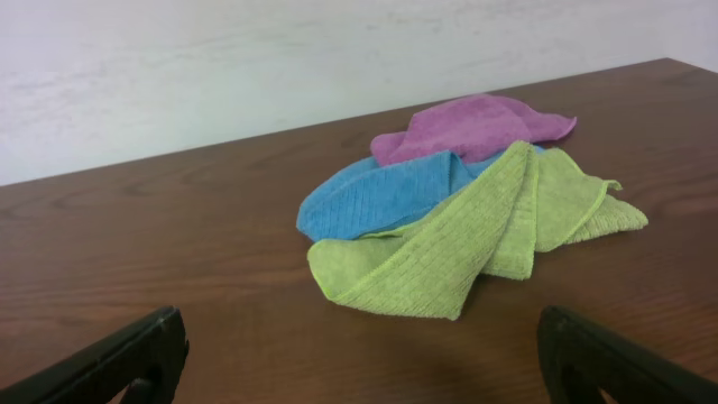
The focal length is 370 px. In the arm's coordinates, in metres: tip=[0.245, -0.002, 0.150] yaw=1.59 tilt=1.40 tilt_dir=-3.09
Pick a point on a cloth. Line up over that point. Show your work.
Cloth: at (472, 125)
Going straight down, the gripper lands: below the picture
Offset right in the picture ≈ 0.118 m
Offset up in the picture ≈ 0.350 m
Picture right, in the arm's axes = (cos(yaw), sin(yaw)) = (cos(1.59), sin(1.59)) = (-0.019, 1.000)
Picture up, in the arm's axes = (-sin(yaw), cos(yaw)) = (-1.000, -0.019)
Move = offset right × picture right + offset up × picture up = 0.118 × (-0.019, 1.000) + 0.350 × (-1.000, -0.019) = (-0.352, 0.111) m
Goal = tip + move = (0.245, -0.002) + (-0.352, 0.111) = (-0.107, 0.109) m
Length of the move = √((-0.352)² + 0.111²) = 0.369 m
Lined up before moving (within 0.02 m)? 0.369 ≥ 0.02, so no
